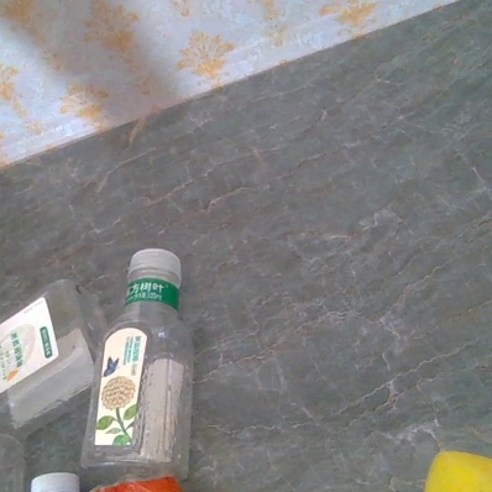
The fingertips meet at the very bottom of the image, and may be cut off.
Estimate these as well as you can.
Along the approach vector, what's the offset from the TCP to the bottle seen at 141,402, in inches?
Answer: 6.6 inches.
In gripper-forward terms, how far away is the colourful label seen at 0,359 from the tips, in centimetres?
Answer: 24.3 centimetres.
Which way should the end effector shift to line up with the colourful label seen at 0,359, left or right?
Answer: Left.
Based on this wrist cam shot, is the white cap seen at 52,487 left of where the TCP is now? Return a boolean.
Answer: True
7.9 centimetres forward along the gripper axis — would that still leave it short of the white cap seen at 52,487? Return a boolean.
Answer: True
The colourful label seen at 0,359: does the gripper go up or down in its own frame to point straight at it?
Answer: Down.
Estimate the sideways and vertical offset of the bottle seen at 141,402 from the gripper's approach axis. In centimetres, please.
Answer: Left: 2.6 centimetres, then down: 11.7 centimetres.
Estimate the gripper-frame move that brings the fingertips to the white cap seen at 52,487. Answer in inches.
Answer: Left: 3.3 inches, then down: 7.0 inches, then forward: 6.2 inches.
